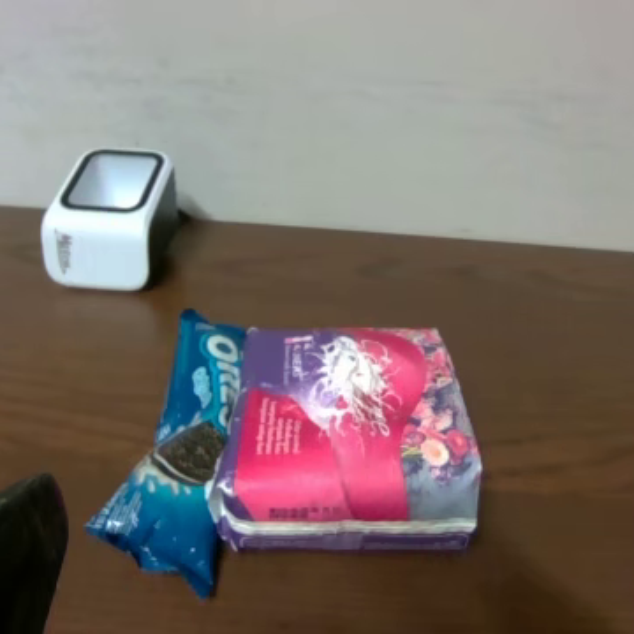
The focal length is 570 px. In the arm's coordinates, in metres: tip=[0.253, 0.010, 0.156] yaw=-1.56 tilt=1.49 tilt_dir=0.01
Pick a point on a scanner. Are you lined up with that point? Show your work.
Scanner: pixel (108, 215)
Spot straight below the gripper: below the picture
Offset right in the picture ≈ -0.188 m
Offset up in the picture ≈ 0.365 m
Picture right, in the arm's axes = (cos(yaw), sin(yaw)) = (cos(-1.56), sin(-1.56)) = (0.011, -1.000)
Picture up, in the arm's axes = (-sin(yaw), cos(yaw)) = (1.000, 0.011)
Move = offset right × picture right + offset up × picture up = -0.188 × (0.011, -1.000) + 0.365 × (1.000, 0.011) = (0.363, 0.192) m
New position = tip + move = (0.253, 0.010) + (0.363, 0.192) = (0.616, 0.202) m
Distance to move = √(0.363² + 0.192²) = 0.411 m
Lined up (within 0.02 m)? 0.411 ≥ 0.02, so no
